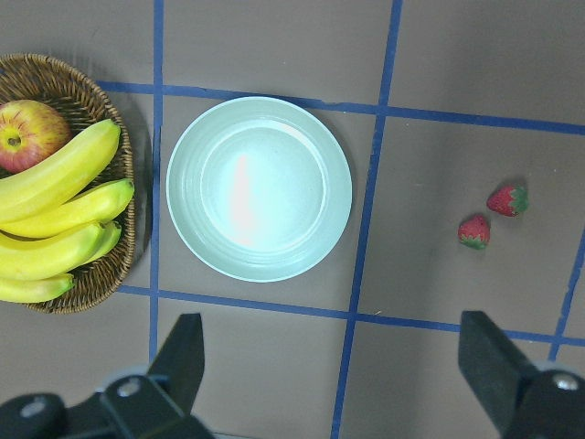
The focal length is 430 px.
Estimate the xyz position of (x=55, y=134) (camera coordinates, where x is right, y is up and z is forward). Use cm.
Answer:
(-23.8, 8.1, 41.3)

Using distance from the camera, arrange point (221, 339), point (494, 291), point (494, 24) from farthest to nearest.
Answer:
point (221, 339)
point (494, 291)
point (494, 24)

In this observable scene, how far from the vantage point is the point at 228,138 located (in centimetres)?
45.1

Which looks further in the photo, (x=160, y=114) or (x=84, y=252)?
(x=160, y=114)

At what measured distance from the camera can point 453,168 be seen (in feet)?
1.489

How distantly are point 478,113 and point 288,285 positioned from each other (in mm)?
278

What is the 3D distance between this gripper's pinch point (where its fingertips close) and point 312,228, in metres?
0.311

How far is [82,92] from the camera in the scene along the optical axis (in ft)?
1.432

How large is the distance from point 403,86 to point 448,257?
0.193 m

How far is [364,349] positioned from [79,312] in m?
0.352

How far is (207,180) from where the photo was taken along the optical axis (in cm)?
46.5

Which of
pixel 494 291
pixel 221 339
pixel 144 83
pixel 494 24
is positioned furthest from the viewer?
pixel 221 339

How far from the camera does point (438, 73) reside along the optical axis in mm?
431

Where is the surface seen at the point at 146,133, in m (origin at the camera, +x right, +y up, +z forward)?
(-0.167, 0.093, 0.466)

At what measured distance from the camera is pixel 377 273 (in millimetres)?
488

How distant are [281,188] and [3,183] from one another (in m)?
0.269

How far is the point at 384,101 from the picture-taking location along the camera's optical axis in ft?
1.448

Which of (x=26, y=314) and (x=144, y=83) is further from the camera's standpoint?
(x=26, y=314)

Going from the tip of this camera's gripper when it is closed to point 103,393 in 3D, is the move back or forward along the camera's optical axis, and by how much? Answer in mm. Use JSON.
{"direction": "back", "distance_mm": 60}

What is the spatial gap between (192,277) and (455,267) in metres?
0.304

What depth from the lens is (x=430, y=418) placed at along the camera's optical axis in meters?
0.532

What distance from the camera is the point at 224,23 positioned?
0.433 m

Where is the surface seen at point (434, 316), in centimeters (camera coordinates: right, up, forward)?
(15.7, -11.5, 49.7)

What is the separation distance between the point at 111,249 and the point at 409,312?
13.39 inches

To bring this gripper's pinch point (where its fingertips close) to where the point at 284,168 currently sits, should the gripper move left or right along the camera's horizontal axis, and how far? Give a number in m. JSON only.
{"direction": "left", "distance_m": 0.028}

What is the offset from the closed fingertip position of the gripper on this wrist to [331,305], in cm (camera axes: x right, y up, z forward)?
(2.5, -6.4, 34.3)
